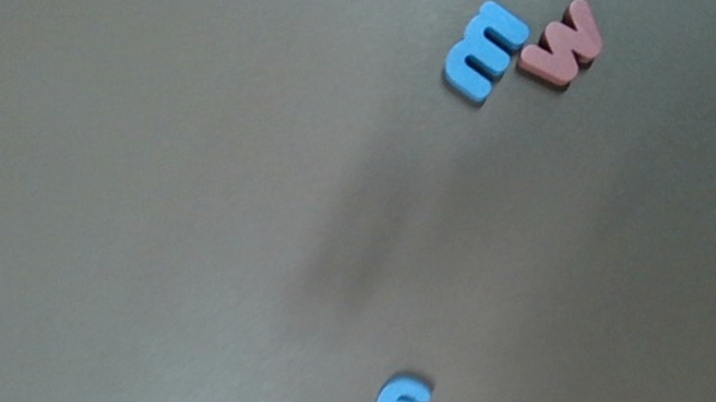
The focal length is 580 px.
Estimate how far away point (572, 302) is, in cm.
26.7
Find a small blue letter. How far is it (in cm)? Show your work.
Pixel: (496, 32)
Endpoints: (457, 89), (509, 14)
Apparent span = sqrt((509 - 457)^2 + (89 - 14)^2) = 91 px
Physical span ≈ 3.9 cm
Depth = focal length * physical span / apparent span = 580 * 3.9 / 91 = 24.9 cm
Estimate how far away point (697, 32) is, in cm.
25.3
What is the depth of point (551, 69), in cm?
25.0
